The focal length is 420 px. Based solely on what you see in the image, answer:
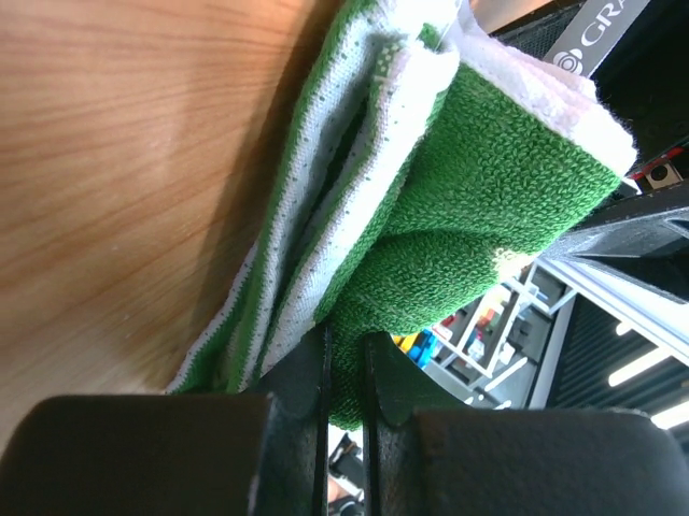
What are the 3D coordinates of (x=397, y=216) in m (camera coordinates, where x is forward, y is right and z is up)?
(0.111, 0.012, 0.012)

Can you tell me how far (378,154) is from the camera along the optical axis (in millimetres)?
95

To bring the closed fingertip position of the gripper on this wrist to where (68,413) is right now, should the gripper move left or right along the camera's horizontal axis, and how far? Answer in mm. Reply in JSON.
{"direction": "left", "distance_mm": 21}

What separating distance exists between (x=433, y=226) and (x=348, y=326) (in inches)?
1.34

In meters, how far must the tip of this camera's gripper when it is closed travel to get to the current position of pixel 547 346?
4.654

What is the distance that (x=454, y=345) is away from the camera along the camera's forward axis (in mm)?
4610

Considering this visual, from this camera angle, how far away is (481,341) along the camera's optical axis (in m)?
4.585

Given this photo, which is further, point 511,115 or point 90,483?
point 511,115

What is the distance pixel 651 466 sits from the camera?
3.0cm

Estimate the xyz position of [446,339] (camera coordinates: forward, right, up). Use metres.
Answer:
(4.702, 1.057, -0.874)

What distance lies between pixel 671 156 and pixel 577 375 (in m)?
4.403

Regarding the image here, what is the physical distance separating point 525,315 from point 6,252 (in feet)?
15.967

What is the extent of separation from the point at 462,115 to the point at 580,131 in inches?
1.01

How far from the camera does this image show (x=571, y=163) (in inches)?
3.41

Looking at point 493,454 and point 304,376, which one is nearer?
point 493,454

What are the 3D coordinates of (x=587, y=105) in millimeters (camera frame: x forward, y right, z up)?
(83, 47, 31)

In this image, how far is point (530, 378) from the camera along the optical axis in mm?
4189

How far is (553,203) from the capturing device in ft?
0.302

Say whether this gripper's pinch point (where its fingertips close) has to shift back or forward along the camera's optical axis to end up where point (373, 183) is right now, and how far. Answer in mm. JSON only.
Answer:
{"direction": "back", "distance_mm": 51}

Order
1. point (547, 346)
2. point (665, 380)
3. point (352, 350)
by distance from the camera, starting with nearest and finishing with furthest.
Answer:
1. point (352, 350)
2. point (665, 380)
3. point (547, 346)

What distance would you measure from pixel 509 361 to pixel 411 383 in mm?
4650

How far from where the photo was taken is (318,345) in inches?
4.08

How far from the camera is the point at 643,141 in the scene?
0.536 feet

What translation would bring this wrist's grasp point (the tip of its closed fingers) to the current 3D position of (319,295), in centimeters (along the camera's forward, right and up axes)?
(-4.0, -0.7, 1.2)

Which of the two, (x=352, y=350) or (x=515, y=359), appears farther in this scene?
(x=515, y=359)

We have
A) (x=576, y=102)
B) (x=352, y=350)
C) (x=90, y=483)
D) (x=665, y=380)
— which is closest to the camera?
(x=90, y=483)
